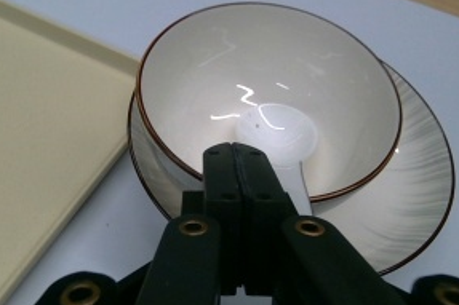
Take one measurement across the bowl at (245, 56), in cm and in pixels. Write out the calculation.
Real size ≈ 11.2 cm
Edges: (135, 93), (400, 108)
Size in pixels = √((400 − 135)² + (108 − 93)²) = 265 px
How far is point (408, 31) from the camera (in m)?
0.310
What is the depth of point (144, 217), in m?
0.190
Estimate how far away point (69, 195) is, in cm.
19.0
